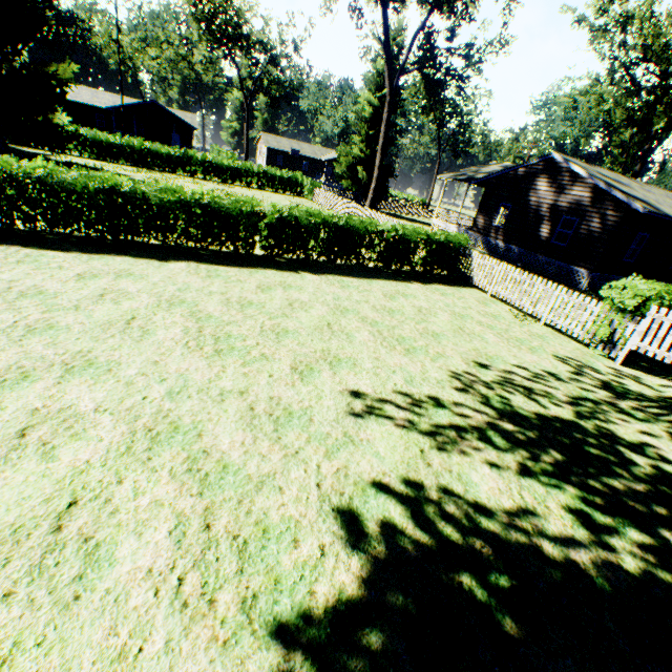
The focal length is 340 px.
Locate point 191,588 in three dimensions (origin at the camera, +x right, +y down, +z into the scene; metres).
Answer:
(-1.18, 2.06, 2.74)

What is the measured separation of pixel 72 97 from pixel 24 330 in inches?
2454

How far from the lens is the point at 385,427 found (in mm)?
5020

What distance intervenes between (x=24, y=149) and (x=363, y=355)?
108 ft

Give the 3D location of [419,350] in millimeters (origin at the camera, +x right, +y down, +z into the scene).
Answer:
(1907, 324, 7676)

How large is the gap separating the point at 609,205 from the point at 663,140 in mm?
23387

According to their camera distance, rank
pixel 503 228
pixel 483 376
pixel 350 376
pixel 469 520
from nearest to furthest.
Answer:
pixel 469 520 → pixel 350 376 → pixel 483 376 → pixel 503 228

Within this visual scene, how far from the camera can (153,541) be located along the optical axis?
9.85 feet

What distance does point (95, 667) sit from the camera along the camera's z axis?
7.36 feet

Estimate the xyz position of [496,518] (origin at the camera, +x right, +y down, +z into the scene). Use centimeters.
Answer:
(189, 215, 397)

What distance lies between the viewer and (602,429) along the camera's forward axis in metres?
6.20

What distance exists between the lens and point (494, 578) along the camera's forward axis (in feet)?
10.9

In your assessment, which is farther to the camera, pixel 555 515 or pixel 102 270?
pixel 102 270

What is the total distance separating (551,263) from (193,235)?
67.4ft

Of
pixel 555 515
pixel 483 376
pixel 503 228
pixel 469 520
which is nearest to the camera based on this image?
pixel 469 520

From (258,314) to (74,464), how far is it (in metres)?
4.64

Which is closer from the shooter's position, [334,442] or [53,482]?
[53,482]

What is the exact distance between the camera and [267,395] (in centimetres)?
514

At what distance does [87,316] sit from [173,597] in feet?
17.4

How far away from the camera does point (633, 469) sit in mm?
5320

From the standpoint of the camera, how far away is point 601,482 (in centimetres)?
490

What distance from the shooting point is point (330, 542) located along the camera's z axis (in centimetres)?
331

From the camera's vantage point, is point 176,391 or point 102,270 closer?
point 176,391
